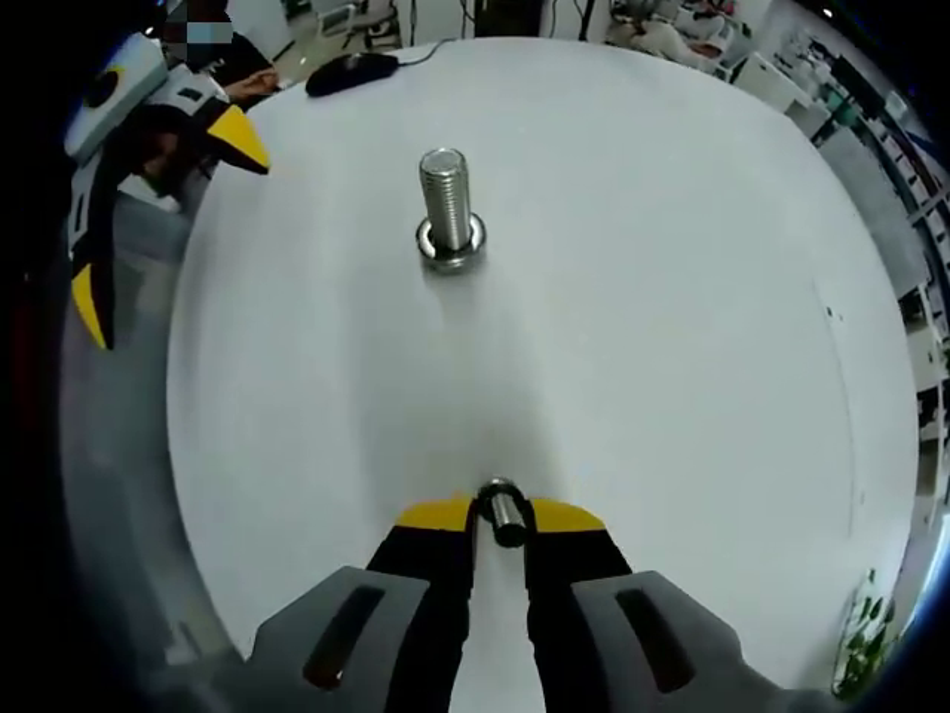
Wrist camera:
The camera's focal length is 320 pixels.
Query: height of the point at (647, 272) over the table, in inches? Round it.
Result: 0 inches
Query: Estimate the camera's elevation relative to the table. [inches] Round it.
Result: 6 inches
